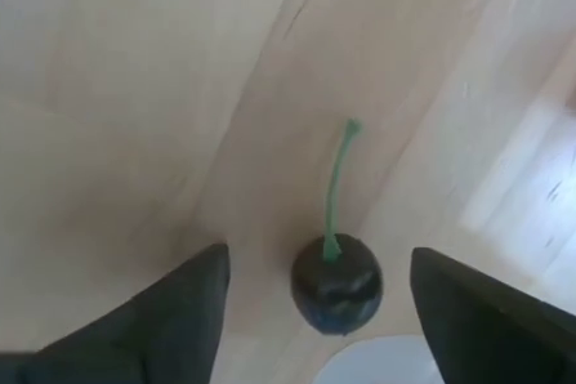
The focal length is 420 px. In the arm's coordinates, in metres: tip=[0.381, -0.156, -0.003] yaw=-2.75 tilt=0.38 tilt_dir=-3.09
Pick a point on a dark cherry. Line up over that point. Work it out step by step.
Dark cherry: at (335, 284)
Going straight down, the gripper lands at: (311, 269)
Error right in the picture ≈ 0.003 m
Error up in the picture ≈ 0.000 m
Picture right, in the arm's axes = (cos(yaw), sin(yaw)) = (cos(-2.75), sin(-2.75)) = (-0.924, -0.382)
Picture up, in the arm's axes = (-sin(yaw), cos(yaw)) = (0.382, -0.924)
Move = error right × picture right + error up × picture up = 0.003 × (-0.924, -0.382) + 0.000 × (0.382, -0.924) = (-0.003, -0.001) m
New position = tip + move = (0.381, -0.156) + (-0.003, -0.001) = (0.378, -0.157) m
Distance to move = √((-0.003)² + (-0.001)²) = 0.003 m
Lined up already (within 0.02 m)? 0.003 < 0.02, so yes
